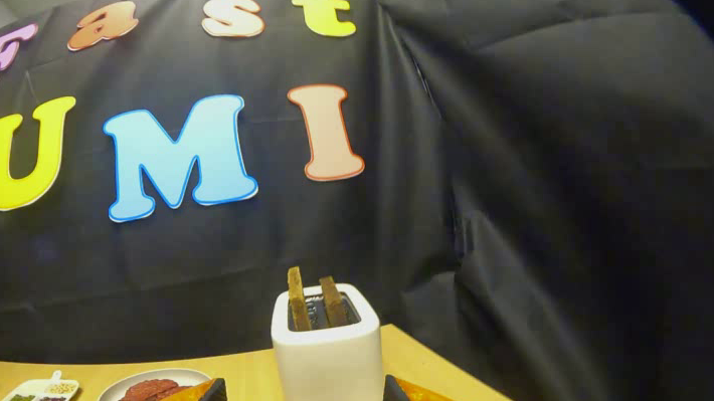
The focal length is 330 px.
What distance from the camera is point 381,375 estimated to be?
0.313 meters

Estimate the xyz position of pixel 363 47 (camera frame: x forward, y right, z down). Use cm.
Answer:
(98.5, 4.3, -59.3)

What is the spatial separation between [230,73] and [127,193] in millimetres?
451

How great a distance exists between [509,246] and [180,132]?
0.855 meters

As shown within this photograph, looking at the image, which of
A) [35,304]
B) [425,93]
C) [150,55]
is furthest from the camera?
[425,93]

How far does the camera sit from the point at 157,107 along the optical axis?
0.664 metres

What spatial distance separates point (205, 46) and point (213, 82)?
16.1 centimetres

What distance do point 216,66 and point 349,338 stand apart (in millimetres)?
831

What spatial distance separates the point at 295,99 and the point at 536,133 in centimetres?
61.7

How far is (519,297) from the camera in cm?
65.3

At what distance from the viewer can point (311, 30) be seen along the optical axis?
3.054 ft

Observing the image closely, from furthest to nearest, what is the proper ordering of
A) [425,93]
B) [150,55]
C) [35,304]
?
[425,93]
[150,55]
[35,304]

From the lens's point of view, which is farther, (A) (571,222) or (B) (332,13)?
(B) (332,13)

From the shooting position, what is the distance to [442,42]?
0.863 metres

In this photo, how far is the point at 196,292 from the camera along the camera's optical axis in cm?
62.8

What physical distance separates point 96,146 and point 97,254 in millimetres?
301

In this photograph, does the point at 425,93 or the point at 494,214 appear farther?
the point at 425,93

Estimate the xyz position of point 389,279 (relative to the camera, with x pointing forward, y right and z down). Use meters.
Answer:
(0.861, 0.095, 0.245)

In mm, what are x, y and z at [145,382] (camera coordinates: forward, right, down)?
(375, -356, 344)

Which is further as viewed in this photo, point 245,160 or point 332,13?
point 332,13

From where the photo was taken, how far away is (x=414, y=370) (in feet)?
1.423

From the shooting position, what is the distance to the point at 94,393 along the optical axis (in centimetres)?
32.2

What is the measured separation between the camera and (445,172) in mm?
886
